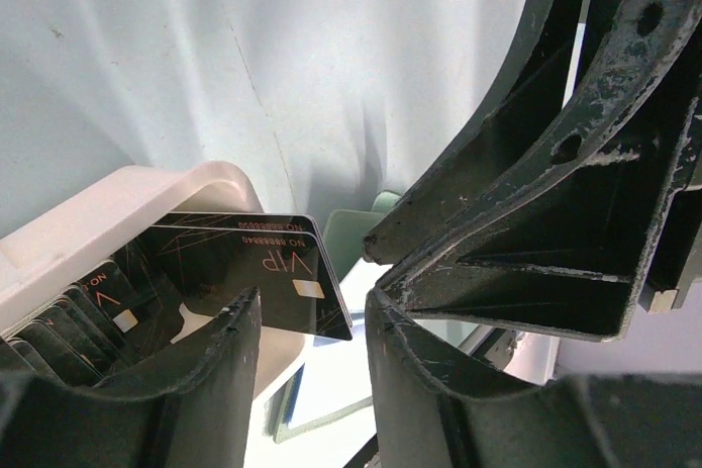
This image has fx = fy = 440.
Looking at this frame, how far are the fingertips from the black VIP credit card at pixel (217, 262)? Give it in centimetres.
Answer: 4.1
